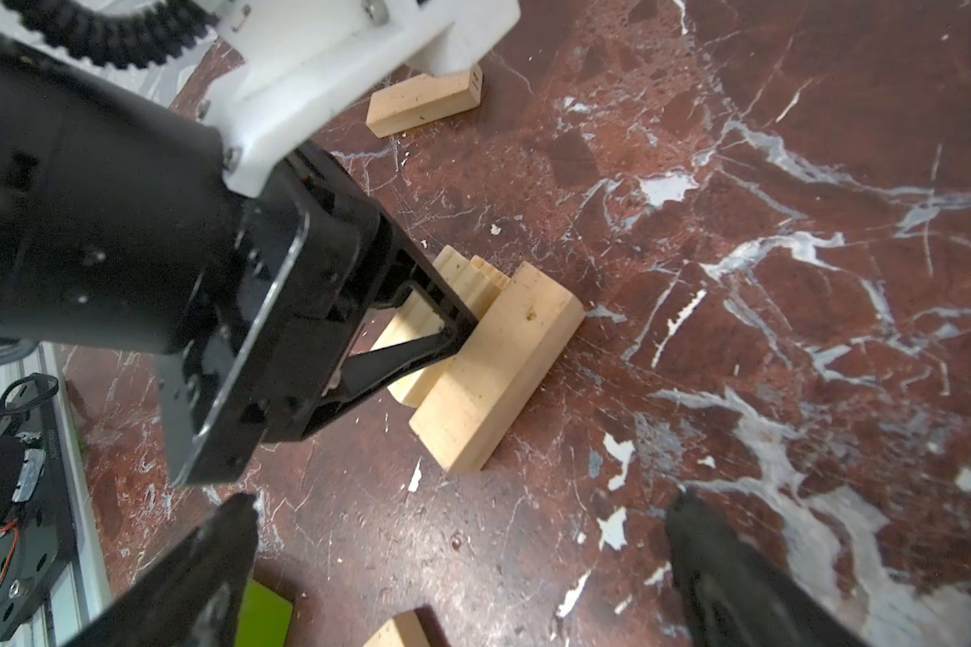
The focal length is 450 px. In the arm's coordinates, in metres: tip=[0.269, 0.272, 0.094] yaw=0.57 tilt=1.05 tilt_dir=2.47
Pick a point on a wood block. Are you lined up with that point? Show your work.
Wood block: at (480, 395)
Going straight down, the gripper lands at: (571, 514)
Gap right in the picture ≈ -0.020 m
Gap up in the picture ≈ 0.036 m
Picture right, in the arm's axes = (cos(yaw), sin(yaw)) = (cos(0.57), sin(0.57)) = (0.842, 0.540)
Picture up, in the arm's axes = (-sin(yaw), cos(yaw)) = (-0.540, 0.842)
Move = gap right * picture right + gap up * picture up = -0.020 * (0.842, 0.540) + 0.036 * (-0.540, 0.842) = (-0.036, 0.020) m
New position = tip + move = (0.269, 0.272) + (-0.036, 0.020) = (0.233, 0.292) m
Length of the move = sqrt((-0.036)^2 + 0.020^2) = 0.041 m
Lined up (within 0.02 m)? 0.041 >= 0.02, so no
